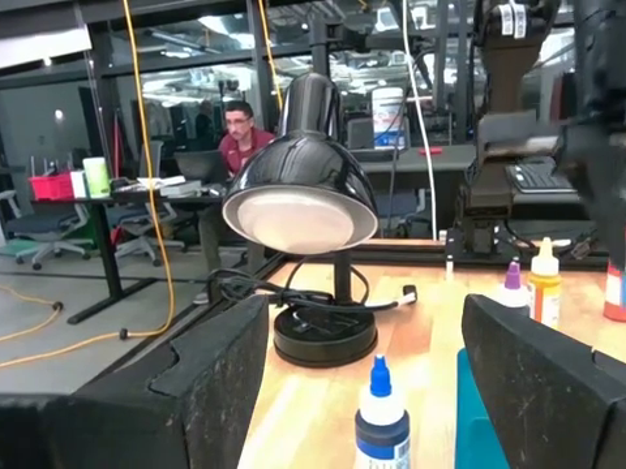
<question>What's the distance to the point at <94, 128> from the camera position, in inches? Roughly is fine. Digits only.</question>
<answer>152</answer>
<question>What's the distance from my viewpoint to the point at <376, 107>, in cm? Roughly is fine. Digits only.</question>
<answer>226</answer>
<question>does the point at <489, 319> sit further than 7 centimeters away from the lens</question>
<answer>Yes</answer>
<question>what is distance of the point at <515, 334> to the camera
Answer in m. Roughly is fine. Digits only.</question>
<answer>0.08</answer>
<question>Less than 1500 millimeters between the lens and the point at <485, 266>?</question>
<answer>Yes</answer>
